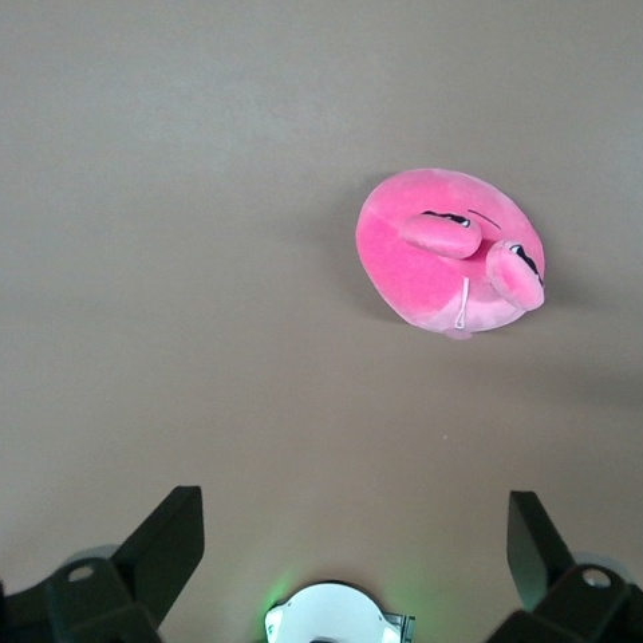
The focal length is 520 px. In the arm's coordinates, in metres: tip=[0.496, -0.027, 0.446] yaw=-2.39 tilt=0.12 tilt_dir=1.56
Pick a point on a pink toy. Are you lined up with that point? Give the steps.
Pink toy: pixel (452, 253)
Spot straight below the gripper: (411, 314)
Error right in the image: about 0.038 m
Error up in the image: about 0.074 m
Image right, in the arm's axes = (cos(yaw), sin(yaw)) = (cos(-2.39), sin(-2.39)) = (-0.731, -0.683)
Image up, in the arm's axes = (-sin(yaw), cos(yaw)) = (0.683, -0.731)
Move = error right * image right + error up * image up = 0.038 * (-0.731, -0.683) + 0.074 * (0.683, -0.731) = (0.023, -0.080) m
Goal = tip + move = (0.496, -0.027) + (0.023, -0.080) = (0.519, -0.107) m
Length of the move = sqrt(0.023^2 + (-0.080)^2) = 0.083 m
Lined up (within 0.02 m)? 0.083 >= 0.02, so no
